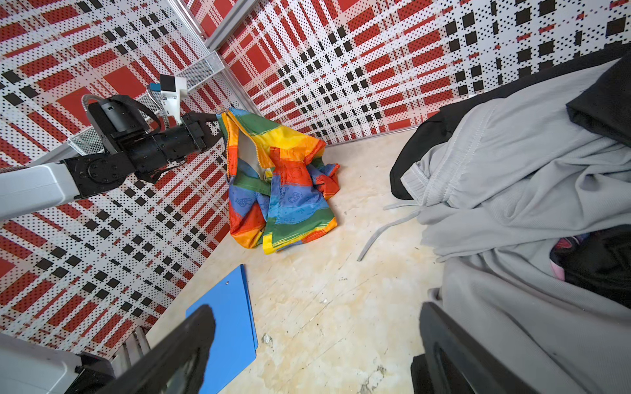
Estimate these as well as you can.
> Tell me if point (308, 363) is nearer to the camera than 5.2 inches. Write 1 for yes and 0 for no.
0
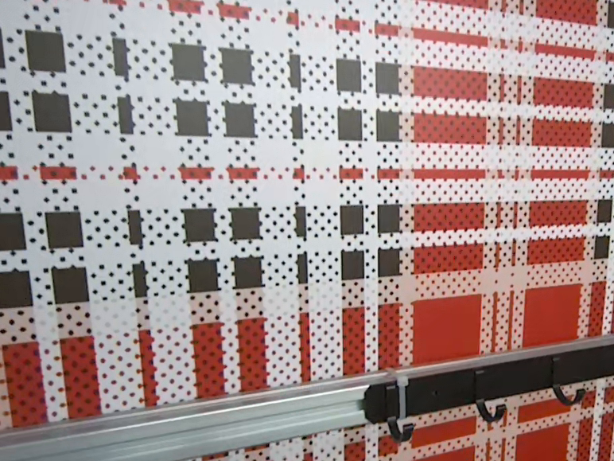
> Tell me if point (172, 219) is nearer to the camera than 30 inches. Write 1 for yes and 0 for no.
1
